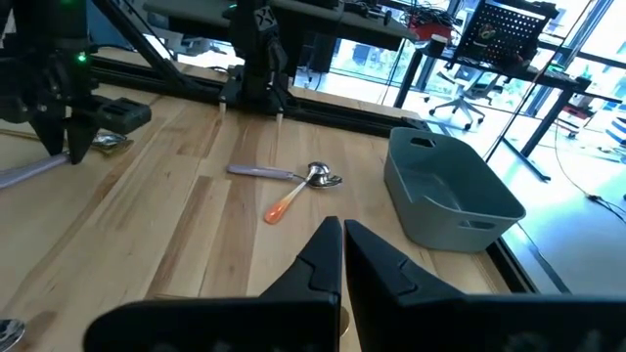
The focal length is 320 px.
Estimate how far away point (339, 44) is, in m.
3.45
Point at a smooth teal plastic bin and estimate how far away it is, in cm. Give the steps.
Position in the image: (457, 194)
Opposite edges: (390, 134), (486, 246)
Span in the image = sqrt((486 - 390)^2 + (246 - 134)^2) = 148 px
Real span: about 21.9 cm
Distance = focal length * real span / span in the image = 320 * 21.9 / 148 = 47.4 cm
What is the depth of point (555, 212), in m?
2.39
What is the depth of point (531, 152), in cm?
315.8
